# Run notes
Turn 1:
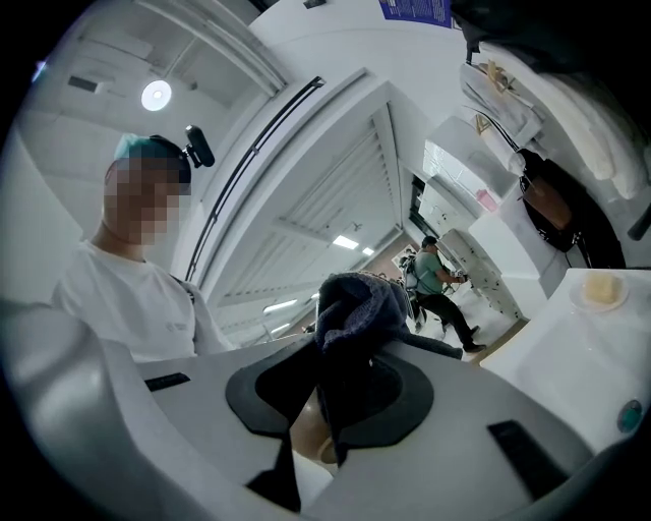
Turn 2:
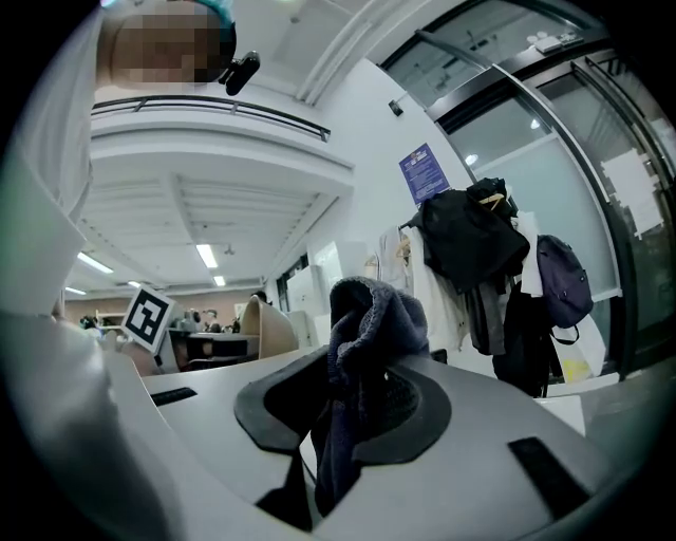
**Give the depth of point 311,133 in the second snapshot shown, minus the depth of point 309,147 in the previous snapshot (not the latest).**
70 centimetres.

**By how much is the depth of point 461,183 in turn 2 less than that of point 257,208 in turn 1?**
59 centimetres.

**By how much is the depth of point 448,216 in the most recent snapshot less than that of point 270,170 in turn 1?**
72 centimetres.

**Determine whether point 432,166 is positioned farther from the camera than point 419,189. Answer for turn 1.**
No.

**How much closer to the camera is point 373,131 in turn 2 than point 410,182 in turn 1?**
139 centimetres.

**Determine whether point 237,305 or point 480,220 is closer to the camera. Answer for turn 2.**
Point 480,220.

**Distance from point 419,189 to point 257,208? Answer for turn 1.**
313 centimetres.

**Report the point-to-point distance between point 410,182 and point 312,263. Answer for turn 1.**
286 centimetres.

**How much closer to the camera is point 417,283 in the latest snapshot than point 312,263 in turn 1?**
299 centimetres.

